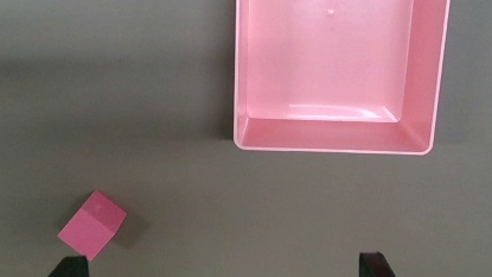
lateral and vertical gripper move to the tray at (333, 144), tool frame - right 11.3 centimetres, down 5.2 centimetres
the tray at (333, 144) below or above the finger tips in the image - above
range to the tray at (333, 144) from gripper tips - 43.0 centimetres
